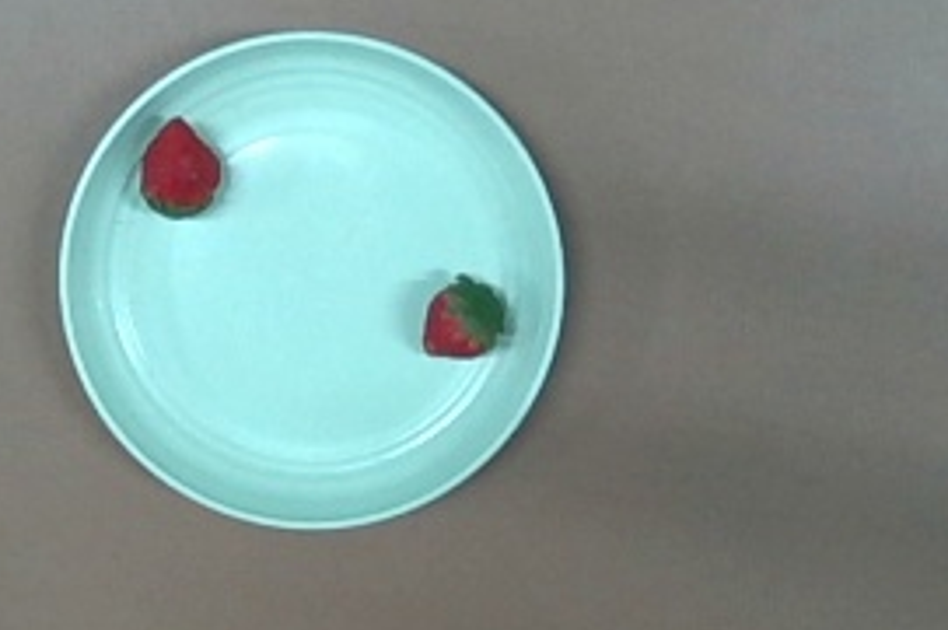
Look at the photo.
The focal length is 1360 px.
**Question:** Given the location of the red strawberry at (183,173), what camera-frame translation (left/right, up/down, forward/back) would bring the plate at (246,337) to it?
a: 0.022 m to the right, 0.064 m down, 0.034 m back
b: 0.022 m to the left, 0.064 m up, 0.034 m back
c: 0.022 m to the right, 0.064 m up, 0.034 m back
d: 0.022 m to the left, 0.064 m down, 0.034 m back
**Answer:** b: 0.022 m to the left, 0.064 m up, 0.034 m back

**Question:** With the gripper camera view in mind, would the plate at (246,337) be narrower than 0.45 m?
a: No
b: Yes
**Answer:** b: Yes

